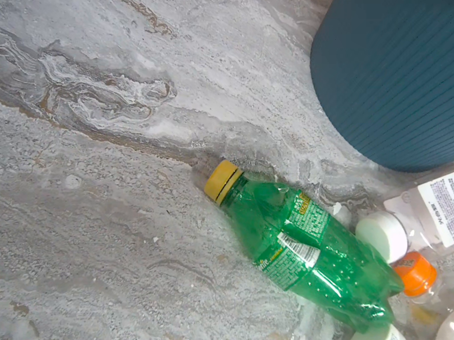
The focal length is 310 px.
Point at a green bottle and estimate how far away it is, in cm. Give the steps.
Pixel: (297, 243)
Edges: (210, 174), (392, 321)
Size in the image = sqrt((392 - 210)^2 + (321 - 174)^2) = 234 px
Physical size: about 15.8 cm
Depth = focal length * physical size / size in the image = 310 * 15.8 / 234 = 20.9 cm
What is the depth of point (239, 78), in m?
0.298
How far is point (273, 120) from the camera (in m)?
0.295
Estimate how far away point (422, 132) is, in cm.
25.7
